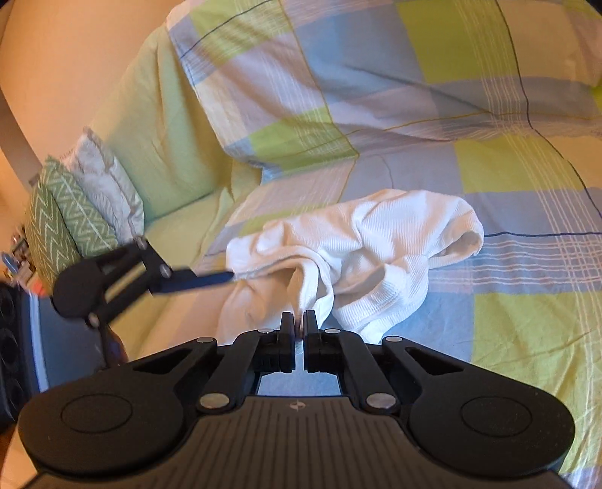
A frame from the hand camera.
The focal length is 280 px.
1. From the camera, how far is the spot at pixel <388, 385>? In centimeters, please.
~6.3 centimeters
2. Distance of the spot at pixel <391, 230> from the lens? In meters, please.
~0.240 meters
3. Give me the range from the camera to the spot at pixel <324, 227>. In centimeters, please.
~25.9 centimeters
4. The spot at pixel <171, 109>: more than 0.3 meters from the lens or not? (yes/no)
Yes
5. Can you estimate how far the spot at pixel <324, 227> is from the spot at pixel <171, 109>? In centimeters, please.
~50.0 centimeters
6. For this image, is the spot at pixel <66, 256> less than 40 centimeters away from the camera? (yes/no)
No
